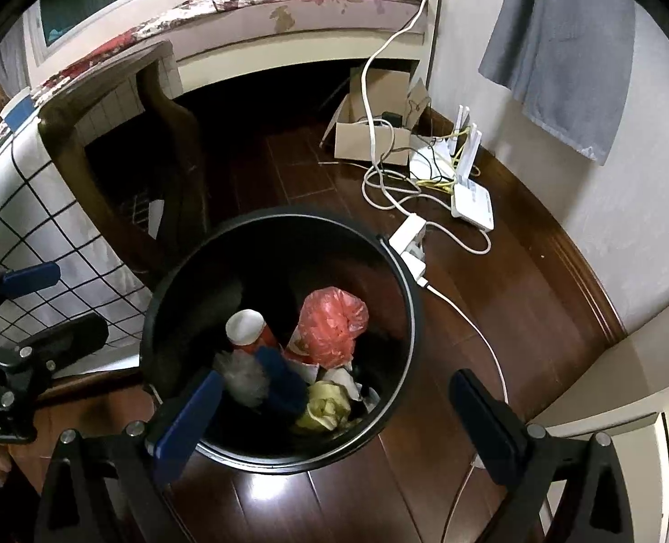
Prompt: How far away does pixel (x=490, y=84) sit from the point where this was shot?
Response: 52.8 centimetres

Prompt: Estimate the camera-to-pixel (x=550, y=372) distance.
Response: 38.3 centimetres

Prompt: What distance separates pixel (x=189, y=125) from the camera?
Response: 52.7 centimetres

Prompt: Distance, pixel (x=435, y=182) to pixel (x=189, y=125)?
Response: 59.1 centimetres

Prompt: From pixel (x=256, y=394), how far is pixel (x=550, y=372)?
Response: 51.2 centimetres

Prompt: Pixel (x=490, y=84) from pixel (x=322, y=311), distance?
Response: 73.0 centimetres

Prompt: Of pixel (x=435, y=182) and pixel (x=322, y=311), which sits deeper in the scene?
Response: pixel (x=435, y=182)

